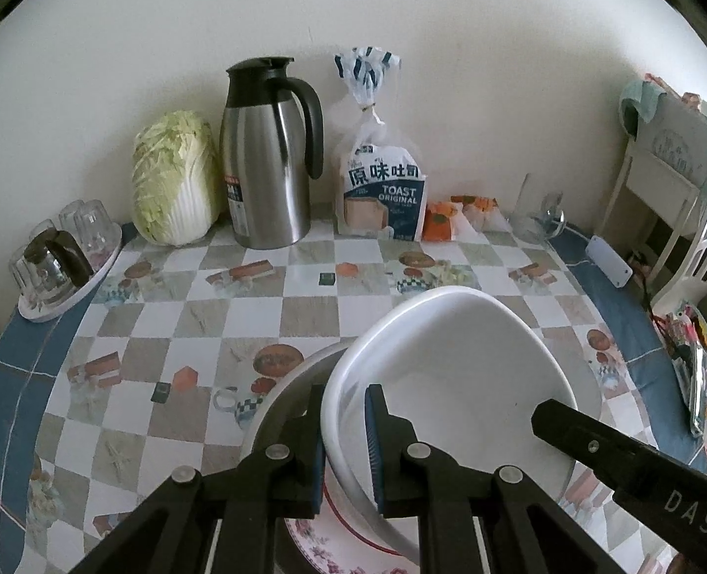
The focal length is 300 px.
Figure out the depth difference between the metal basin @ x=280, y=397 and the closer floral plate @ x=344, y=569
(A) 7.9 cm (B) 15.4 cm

A

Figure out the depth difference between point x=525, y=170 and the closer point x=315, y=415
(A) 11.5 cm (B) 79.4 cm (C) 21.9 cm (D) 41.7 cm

D

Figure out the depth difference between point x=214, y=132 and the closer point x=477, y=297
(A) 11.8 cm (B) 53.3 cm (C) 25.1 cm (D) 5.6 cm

C

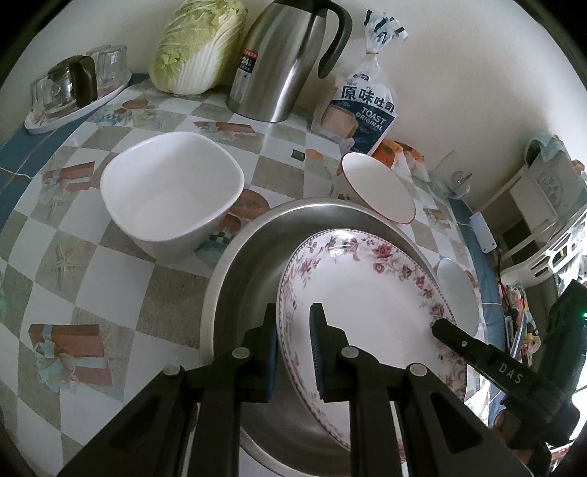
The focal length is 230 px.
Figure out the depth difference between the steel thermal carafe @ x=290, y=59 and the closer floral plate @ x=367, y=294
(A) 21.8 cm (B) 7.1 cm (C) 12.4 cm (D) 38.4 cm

B

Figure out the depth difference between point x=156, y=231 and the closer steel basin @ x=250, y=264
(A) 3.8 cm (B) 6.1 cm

A

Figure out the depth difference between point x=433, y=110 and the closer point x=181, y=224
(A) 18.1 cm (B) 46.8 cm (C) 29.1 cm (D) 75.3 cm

A

